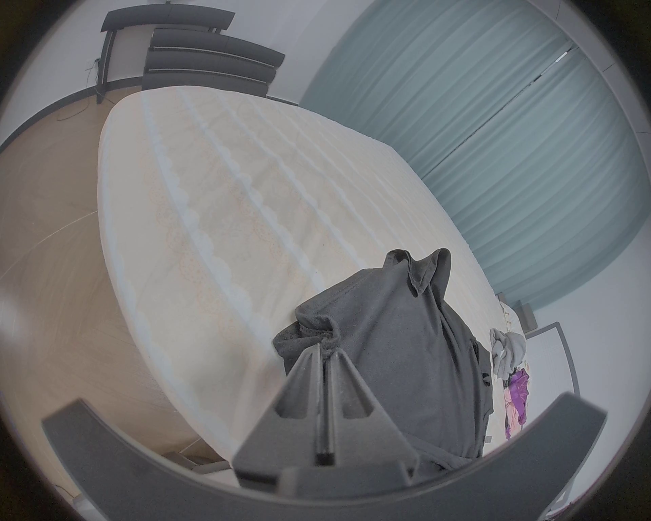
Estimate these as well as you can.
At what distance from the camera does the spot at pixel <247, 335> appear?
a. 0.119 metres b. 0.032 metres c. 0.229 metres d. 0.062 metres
a. 0.119 metres

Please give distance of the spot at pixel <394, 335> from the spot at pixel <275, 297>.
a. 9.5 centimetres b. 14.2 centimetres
b. 14.2 centimetres

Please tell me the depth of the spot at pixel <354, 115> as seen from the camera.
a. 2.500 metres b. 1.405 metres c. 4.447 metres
b. 1.405 metres

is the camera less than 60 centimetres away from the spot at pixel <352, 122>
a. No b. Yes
a. No

